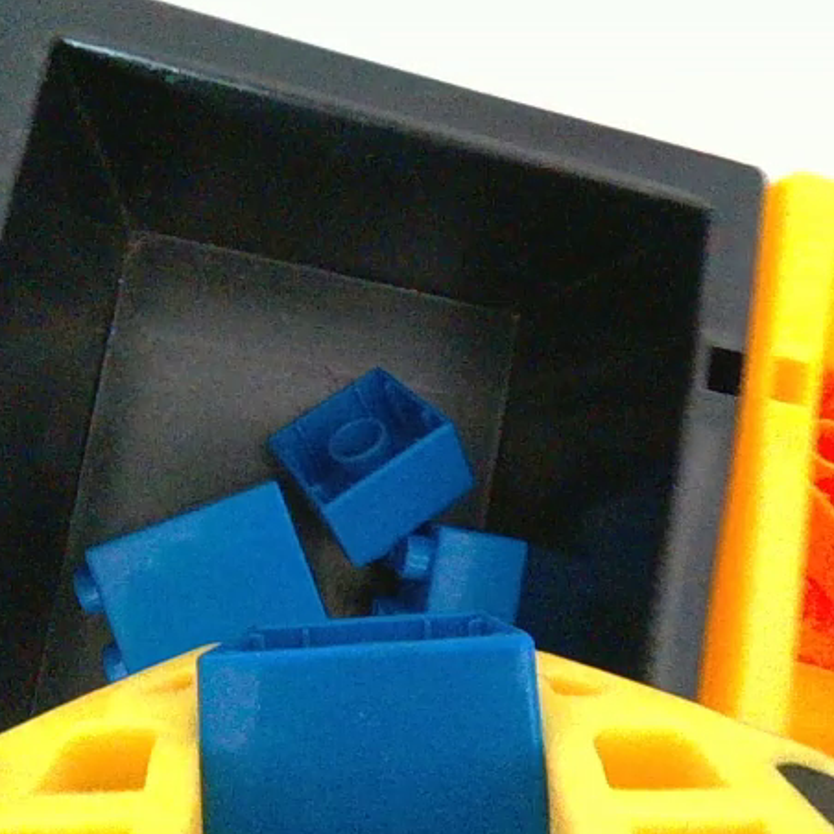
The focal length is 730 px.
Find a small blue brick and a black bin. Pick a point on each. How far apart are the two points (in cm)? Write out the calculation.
Small blue brick: at (373, 456), depth: about 14.8 cm
Black bin: at (202, 220), depth: about 15.8 cm
Gap across the image: about 6.3 cm
Depth gap = 15.8 - 14.8 = 1.0 cm
Total distance = sqrt(gap across the image^2 + depth gap^2) = sqrt(6.3^2 + 1.0^2) = 6.4 cm
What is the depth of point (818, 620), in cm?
17.7
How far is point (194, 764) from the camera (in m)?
0.062
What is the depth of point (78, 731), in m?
0.068
